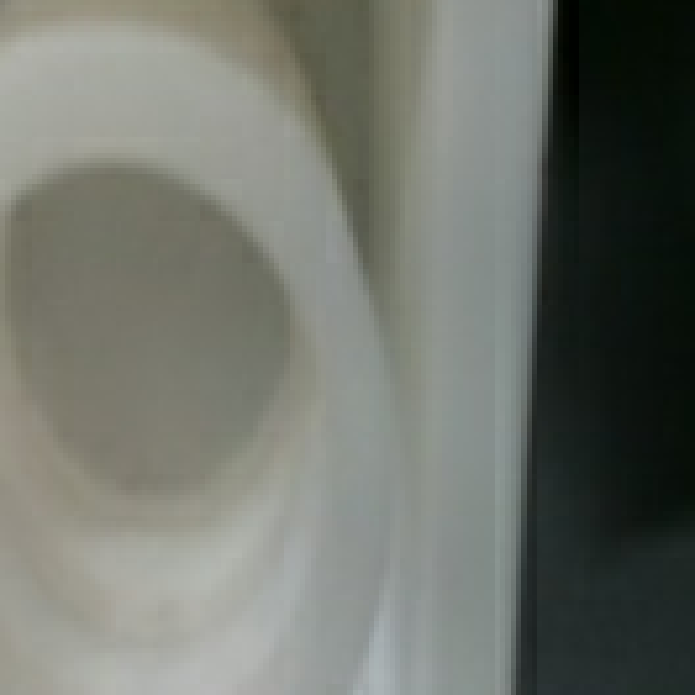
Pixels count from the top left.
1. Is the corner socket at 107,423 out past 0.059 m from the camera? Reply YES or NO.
YES
